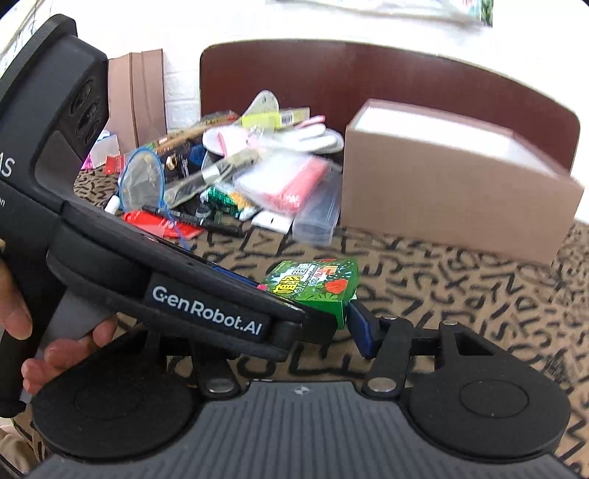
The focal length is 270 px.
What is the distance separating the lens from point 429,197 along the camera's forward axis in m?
0.27

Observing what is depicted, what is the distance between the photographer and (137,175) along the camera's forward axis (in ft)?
1.03

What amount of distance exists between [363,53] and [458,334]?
1.670 ft

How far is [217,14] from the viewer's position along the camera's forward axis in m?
0.44

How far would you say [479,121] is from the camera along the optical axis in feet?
1.34

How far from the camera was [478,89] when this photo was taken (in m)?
0.38

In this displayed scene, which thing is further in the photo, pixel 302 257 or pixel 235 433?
pixel 302 257

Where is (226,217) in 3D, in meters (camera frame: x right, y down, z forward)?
(-0.091, -0.025, 0.324)

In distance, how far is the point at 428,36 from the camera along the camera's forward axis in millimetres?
382

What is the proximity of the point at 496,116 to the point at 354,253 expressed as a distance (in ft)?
1.38

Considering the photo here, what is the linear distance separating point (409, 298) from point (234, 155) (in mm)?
269

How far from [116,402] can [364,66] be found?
550 millimetres

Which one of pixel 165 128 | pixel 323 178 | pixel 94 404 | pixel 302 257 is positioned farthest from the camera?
pixel 165 128

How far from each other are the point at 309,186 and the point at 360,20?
38.7 cm

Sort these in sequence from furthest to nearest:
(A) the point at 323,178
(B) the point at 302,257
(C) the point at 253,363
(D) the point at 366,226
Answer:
(A) the point at 323,178 → (D) the point at 366,226 → (B) the point at 302,257 → (C) the point at 253,363

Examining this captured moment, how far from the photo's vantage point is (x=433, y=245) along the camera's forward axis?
0.962ft

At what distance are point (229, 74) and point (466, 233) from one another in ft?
1.78

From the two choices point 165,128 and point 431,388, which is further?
point 165,128

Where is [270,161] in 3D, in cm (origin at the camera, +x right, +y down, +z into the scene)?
(-4.1, -10.1, 35.0)

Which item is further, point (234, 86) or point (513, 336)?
point (234, 86)

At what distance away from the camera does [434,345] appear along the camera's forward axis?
0.08m

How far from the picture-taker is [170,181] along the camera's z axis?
33.9 centimetres

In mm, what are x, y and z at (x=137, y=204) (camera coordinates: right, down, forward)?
(-213, -44, 310)
